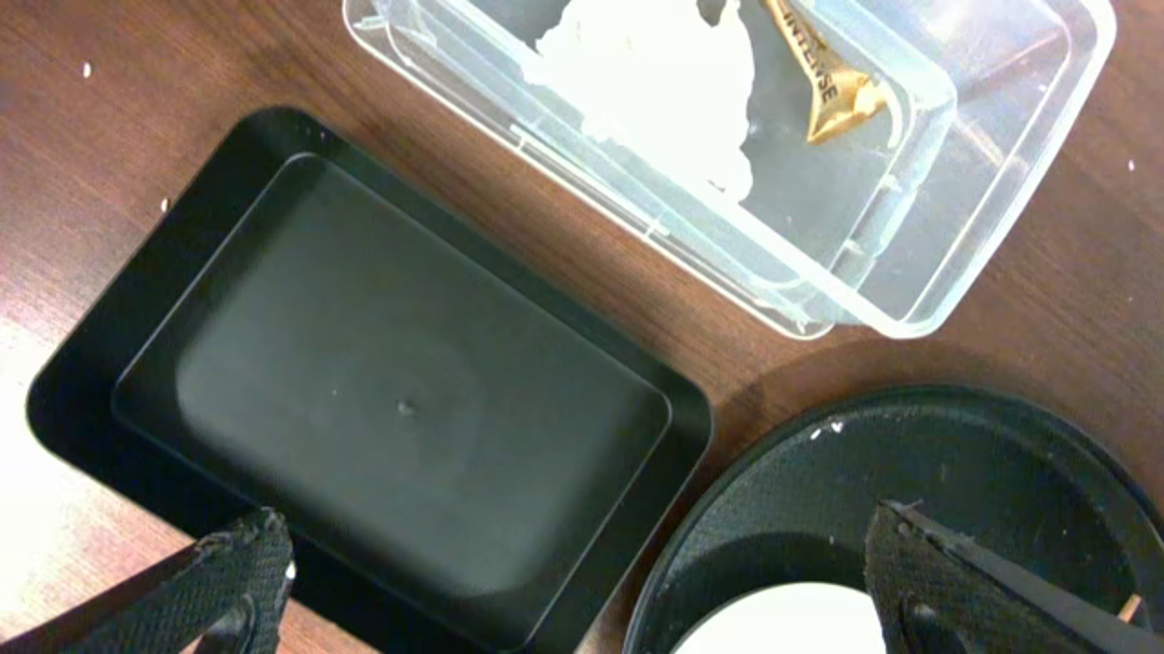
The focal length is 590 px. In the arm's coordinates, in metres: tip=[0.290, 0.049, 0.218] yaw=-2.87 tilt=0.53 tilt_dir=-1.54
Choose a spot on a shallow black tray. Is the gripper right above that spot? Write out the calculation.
Shallow black tray: pixel (321, 364)
Where the gripper would land: (521, 415)
Offset right in the image ≈ -0.104 m
Offset up in the image ≈ 0.026 m
Image right, in the arm's axes = (cos(yaw), sin(yaw)) = (cos(-2.87), sin(-2.87)) = (-0.963, -0.268)
Image up, in the arm's axes = (-sin(yaw), cos(yaw)) = (0.268, -0.963)
Move = offset right × image right + offset up × image up = -0.104 × (-0.963, -0.268) + 0.026 × (0.268, -0.963) = (0.107, 0.003) m
New position = tip + move = (0.290, 0.049) + (0.107, 0.003) = (0.397, 0.052) m
Length of the move = √(0.107² + 0.003²) = 0.107 m
Lined up (within 0.02 m)? 0.107 ≥ 0.02, so no
